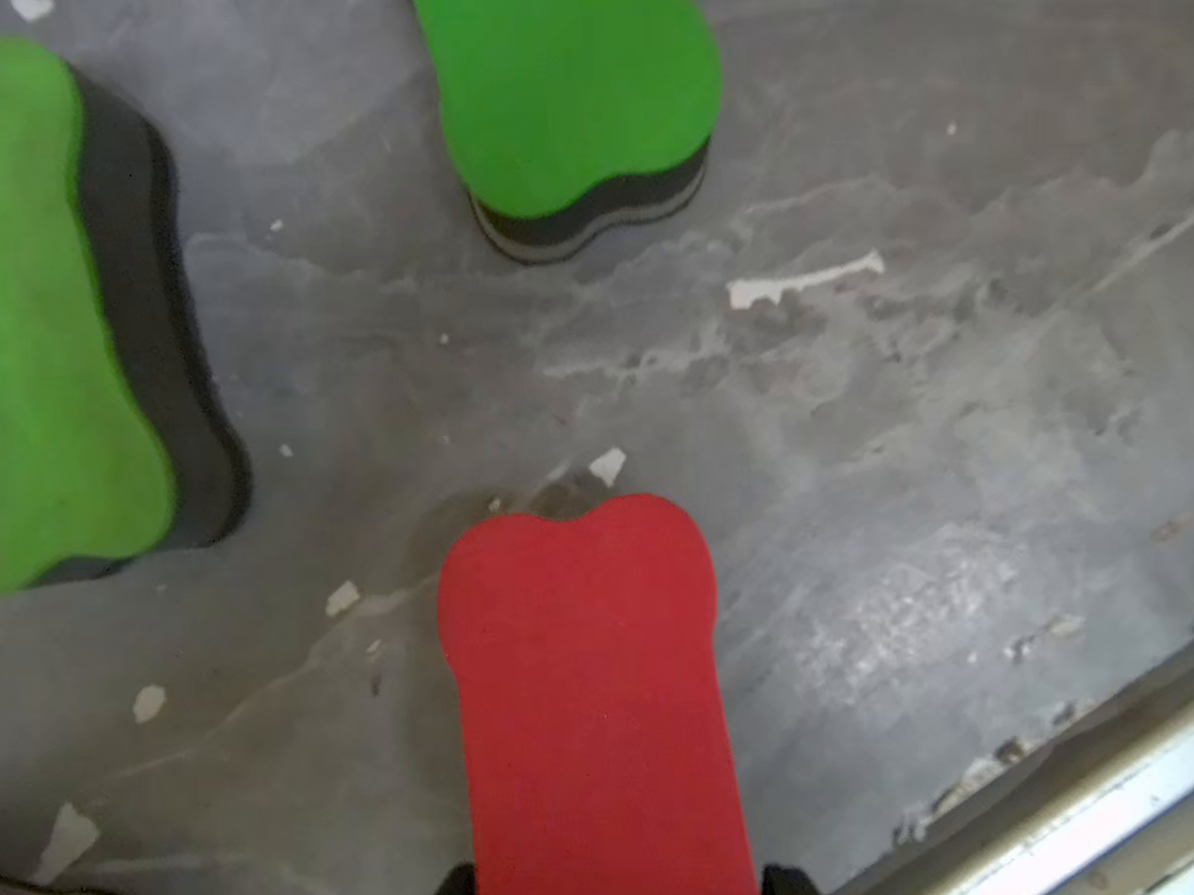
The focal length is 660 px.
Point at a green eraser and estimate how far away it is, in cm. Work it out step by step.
Pixel: (574, 45)
Edge pixels: (441, 115), (713, 42)
Span in the image = sqrt((713 - 441)^2 + (115 - 42)^2) = 282 px
True span: about 3.9 cm
Depth = focal length * true span / span in the image = 660 * 3.9 / 282 = 9.1 cm
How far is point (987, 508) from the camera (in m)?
0.113
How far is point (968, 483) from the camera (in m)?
0.113
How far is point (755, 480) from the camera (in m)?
0.113
